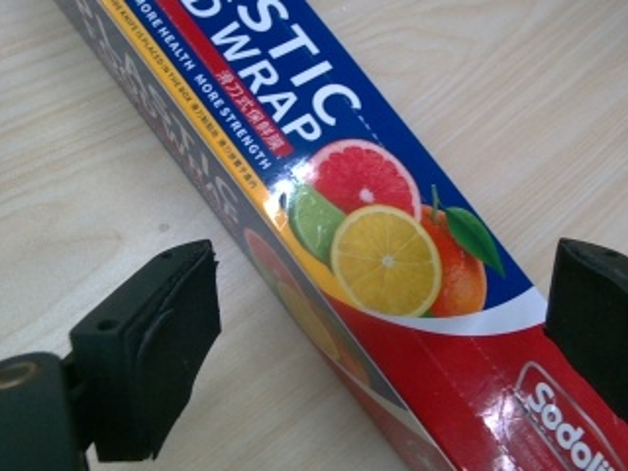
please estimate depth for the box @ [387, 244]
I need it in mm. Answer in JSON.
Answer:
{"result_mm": 113}
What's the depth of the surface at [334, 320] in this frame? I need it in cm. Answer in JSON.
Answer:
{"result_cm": 11}
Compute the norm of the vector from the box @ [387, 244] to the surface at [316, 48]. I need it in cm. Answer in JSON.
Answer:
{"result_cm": 6}
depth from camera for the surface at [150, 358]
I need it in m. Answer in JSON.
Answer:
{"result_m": 0.07}
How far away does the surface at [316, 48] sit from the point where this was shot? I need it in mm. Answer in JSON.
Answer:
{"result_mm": 122}
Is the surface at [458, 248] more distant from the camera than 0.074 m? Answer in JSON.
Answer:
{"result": true}
